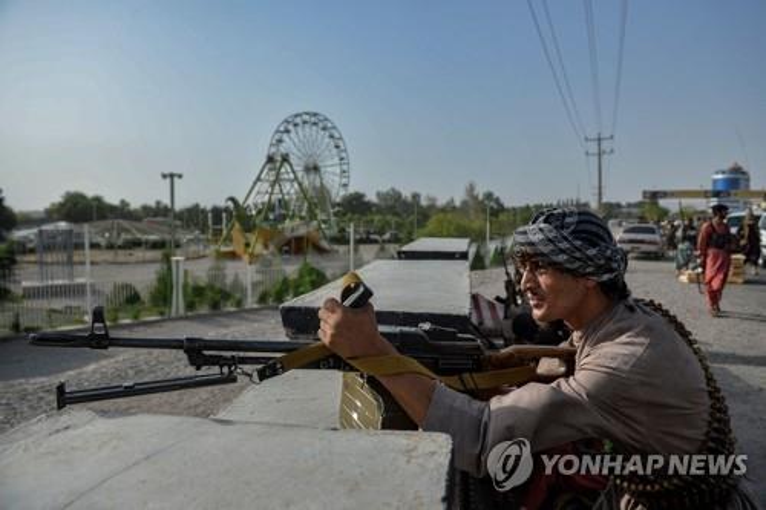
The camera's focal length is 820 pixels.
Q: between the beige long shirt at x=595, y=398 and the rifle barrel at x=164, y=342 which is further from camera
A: The rifle barrel.
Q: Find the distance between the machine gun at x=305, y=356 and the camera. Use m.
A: Approx. 1.63 m.
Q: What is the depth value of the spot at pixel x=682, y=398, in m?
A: Approx. 1.44 m.
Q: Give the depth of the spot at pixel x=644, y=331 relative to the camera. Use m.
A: Approx. 1.47 m.
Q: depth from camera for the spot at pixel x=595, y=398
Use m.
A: Approx. 1.41 m.
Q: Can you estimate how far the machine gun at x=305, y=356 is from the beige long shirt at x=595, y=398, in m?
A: Approx. 0.56 m.
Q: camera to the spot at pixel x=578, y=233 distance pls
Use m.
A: Approx. 1.54 m.
